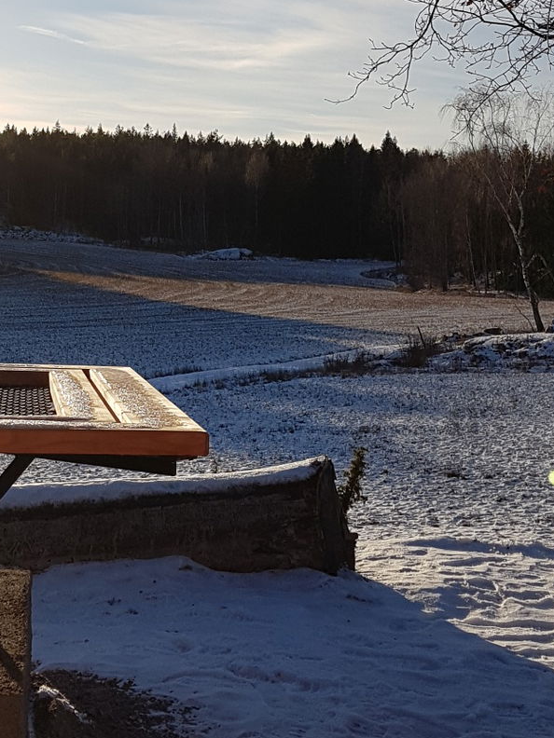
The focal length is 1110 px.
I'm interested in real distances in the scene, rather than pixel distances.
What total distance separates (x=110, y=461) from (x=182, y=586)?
13.1ft

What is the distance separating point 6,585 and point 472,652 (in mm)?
2707

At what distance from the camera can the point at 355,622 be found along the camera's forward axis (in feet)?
21.1

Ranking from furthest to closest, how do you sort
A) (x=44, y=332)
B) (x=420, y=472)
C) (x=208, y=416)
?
(x=44, y=332) → (x=208, y=416) → (x=420, y=472)

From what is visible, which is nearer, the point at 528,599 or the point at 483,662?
the point at 483,662

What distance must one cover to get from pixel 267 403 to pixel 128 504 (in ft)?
38.1

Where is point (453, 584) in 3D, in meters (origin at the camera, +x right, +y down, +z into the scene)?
(1.07, 1.32, 7.40)

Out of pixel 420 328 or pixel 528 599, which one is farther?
pixel 420 328

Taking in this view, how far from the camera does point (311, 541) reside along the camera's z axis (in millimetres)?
7256

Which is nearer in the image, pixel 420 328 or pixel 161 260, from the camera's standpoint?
pixel 420 328

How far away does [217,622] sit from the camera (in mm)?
6241

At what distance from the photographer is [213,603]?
21.7 ft

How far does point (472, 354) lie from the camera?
85.0 ft

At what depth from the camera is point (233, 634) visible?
6049mm

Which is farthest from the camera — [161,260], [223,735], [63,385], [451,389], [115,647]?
[161,260]

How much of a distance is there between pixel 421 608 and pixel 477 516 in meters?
4.20

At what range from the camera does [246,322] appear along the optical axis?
34496mm

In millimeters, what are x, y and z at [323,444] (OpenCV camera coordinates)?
(558, 937, 14895)

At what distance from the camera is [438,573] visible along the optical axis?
304 inches

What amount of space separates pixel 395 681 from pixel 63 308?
31932mm

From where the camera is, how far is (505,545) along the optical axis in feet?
28.4

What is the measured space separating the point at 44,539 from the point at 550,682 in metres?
3.06

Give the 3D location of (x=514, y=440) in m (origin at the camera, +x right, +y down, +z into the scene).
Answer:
(3.13, 0.90, 15.85)
